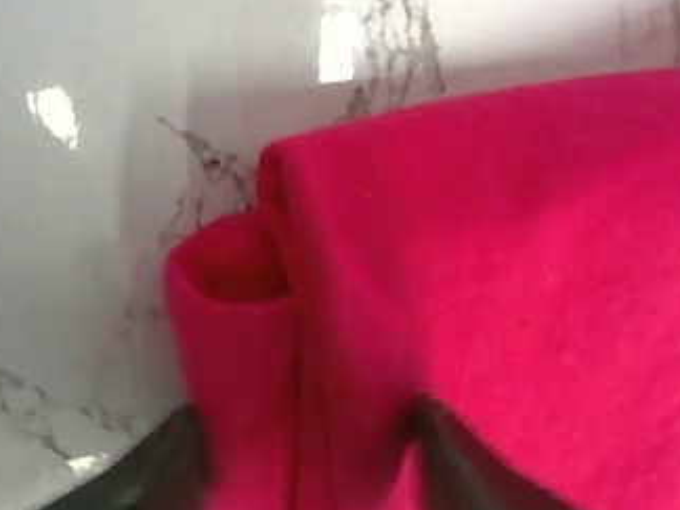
[request] Please tell me the depth of the point at (221, 433) as seen from the camera. Give it in mm.
[reply] Approximately 140 millimetres
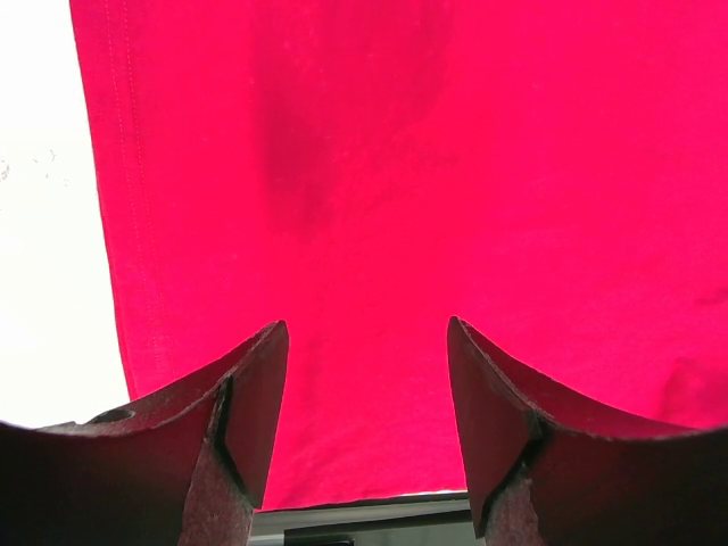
[request] Please tell me the depth of the point at (406, 63) as seen from the camera. Give it in mm.
[reply] Approximately 213 millimetres
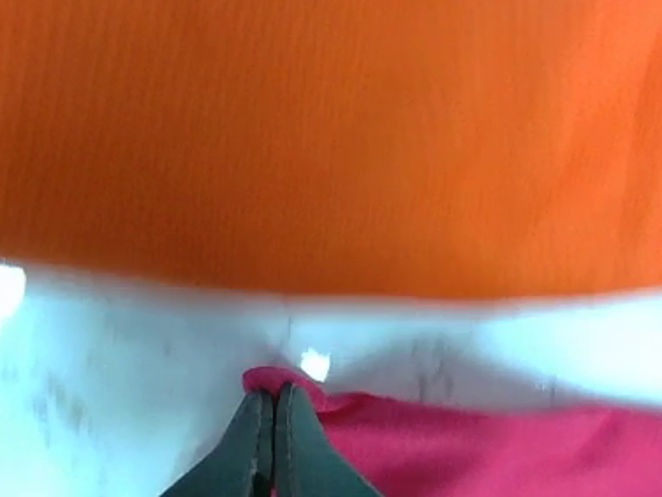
[request] Please tell me the depth of the point at (263, 353) as seen from the camera. Give it in mm.
[reply] Approximately 151 millimetres
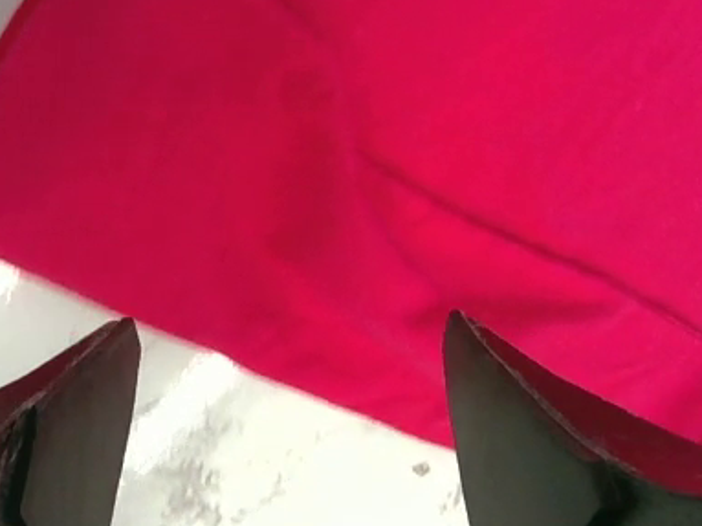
[request] Please tell me the depth of the point at (191, 354) as seen from the camera. Give it in mm.
[reply] Approximately 237 millimetres
